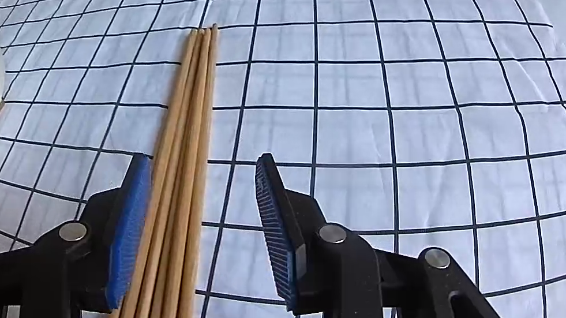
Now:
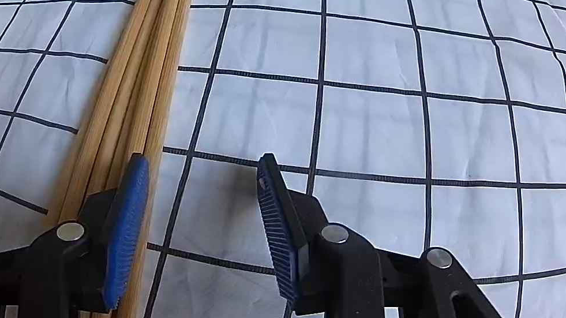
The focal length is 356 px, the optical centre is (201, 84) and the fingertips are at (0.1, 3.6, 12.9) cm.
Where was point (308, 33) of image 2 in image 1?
[304, 126]
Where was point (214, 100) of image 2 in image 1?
[236, 185]
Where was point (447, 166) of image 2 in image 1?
[411, 220]
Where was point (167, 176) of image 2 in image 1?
[206, 242]
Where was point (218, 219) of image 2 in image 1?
[244, 268]
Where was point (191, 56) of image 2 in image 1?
[217, 151]
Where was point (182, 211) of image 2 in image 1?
[218, 265]
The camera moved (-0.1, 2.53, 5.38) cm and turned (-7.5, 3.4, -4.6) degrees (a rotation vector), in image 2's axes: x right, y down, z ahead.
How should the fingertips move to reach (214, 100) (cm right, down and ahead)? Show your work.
In image 1: (236, 185)
Lens distortion: too large to triangulate
Depth ≈ 14.7 cm
Right of the camera = (x − centre x) × depth / focal length = (214 − 201) × 14.7 / 356 = 0.5 cm
Down from the camera = (y − centre y) × depth / focal length = (100 − 84) × 14.7 / 356 = 0.7 cm
From the fingertips = (right, down, depth) − fingertips = (0.5, 0.7, 14.7) − (0.1, 3.6, 12.9) = (0.4, -2.9, 1.8) cm
Between the fingers? no
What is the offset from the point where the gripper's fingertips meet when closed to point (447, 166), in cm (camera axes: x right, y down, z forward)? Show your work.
In image 1: (411, 220)
Lens distortion: large, but it mostly cancels out here
With the camera's turn undone = (411, 220) rotated by (7.5, -3.4, 4.6) degrees = (367, 180)
Parallax in x = 367 − 447 = -80 px
Pixels from centre = 367 − 201 = 166 px
Depth = (focal length × move right − pixels from centre × move ahead) / parallax = (356 × (-0.1) − 166 × 5.38) / (-80) = (-35.6 − 893.08) / (-80) = -928.68 / (-80) = 11.6 cm
Right of the camera ≈ 9.9 cm
Down from the camera ≈ 3.3 cm
From the fingertips = (right, down, depth) − fingertips = (9.9, 3.3, 11.6) − (0.1, 3.6, 12.9) = (9.8, -0.3, -1.3) cm
Between the fingers? no
